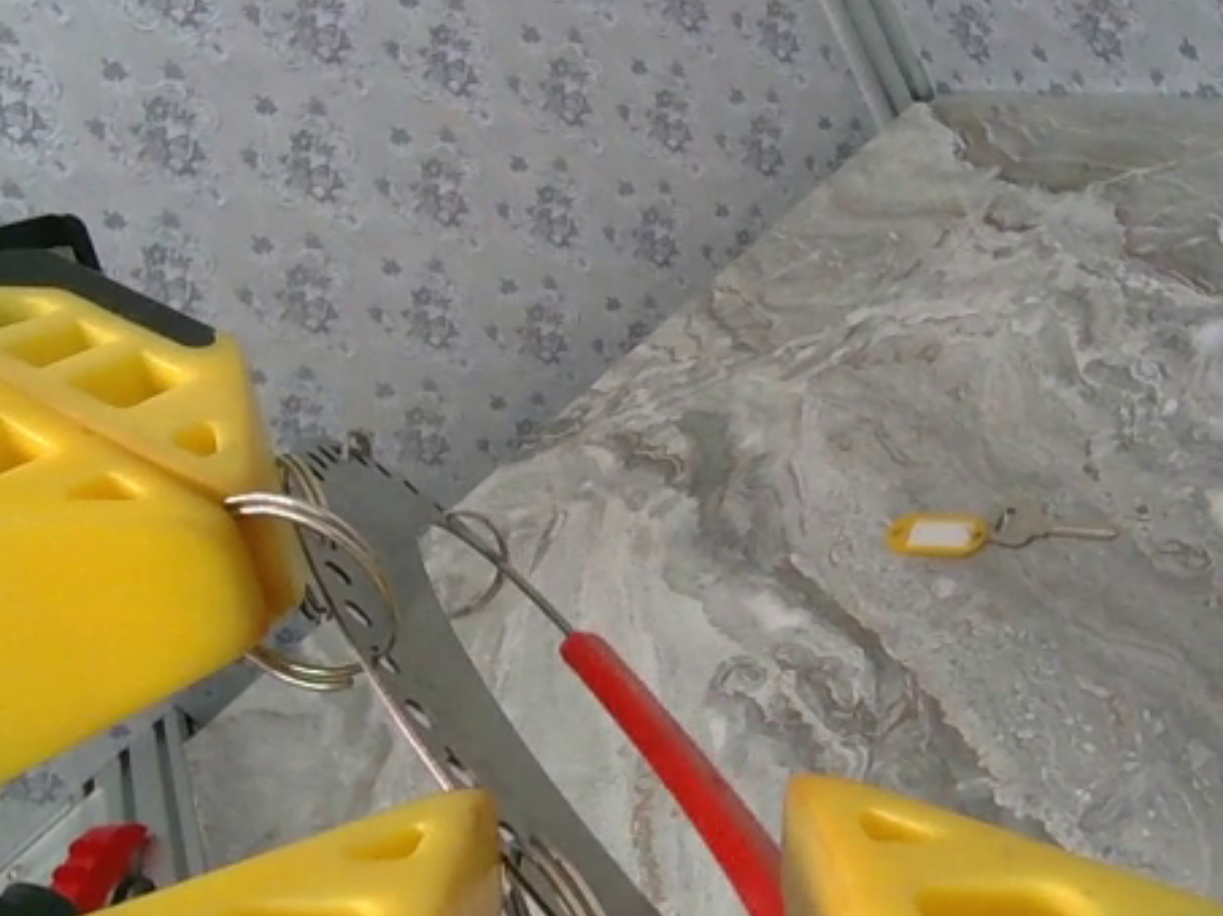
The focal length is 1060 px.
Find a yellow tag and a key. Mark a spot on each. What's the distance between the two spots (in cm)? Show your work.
Yellow tag: at (924, 533), depth ≈ 47.8 cm
Key: at (1024, 520), depth ≈ 45.6 cm
Offset across the image ≈ 3.8 cm
Depth offset = 47.8 − 45.6 = 2.2 cm
Total distance = √(offset across the image² + depth offset²) = √(3.8² + 2.2²) = 4.4 cm
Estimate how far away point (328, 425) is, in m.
0.73
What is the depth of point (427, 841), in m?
0.08
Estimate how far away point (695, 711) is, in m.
0.48
